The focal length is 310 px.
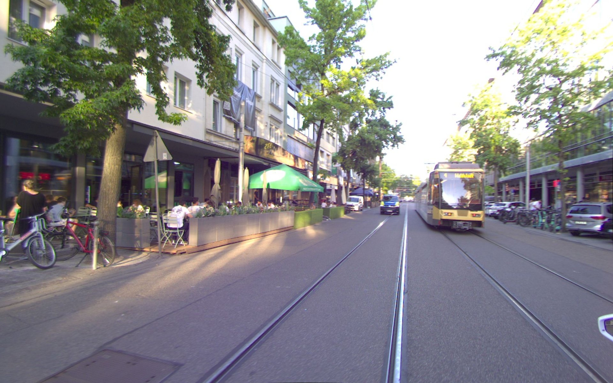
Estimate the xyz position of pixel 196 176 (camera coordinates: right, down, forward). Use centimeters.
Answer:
(-608, -88, 1706)

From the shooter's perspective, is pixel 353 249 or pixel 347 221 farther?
pixel 347 221

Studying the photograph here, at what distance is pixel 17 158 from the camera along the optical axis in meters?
28.3

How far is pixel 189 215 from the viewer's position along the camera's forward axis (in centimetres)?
879

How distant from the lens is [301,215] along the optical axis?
17.2 m

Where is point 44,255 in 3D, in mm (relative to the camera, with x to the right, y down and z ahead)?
(-5740, 1286, 6814)

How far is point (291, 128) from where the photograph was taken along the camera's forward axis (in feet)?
98.4

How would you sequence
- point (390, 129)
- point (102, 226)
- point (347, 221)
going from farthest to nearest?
point (390, 129)
point (347, 221)
point (102, 226)

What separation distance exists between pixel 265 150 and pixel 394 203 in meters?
16.5

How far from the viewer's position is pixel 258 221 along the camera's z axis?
40.6 feet

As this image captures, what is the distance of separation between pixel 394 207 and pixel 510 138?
42.8 feet

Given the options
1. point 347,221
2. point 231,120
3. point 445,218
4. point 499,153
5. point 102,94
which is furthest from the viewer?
point 499,153

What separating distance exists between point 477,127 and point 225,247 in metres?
31.2

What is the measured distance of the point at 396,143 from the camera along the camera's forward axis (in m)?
35.6

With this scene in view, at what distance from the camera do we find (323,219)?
65.9ft

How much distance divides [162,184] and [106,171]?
27.5ft

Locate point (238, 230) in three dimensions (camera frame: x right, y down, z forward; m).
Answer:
(-2.45, 1.23, 10.90)

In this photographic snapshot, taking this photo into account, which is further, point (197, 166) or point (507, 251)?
point (197, 166)

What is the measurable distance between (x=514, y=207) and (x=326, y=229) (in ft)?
57.1

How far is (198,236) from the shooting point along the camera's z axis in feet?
28.9

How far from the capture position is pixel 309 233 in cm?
1245

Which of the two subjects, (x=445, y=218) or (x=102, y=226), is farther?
(x=445, y=218)

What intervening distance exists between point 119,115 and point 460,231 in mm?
13485
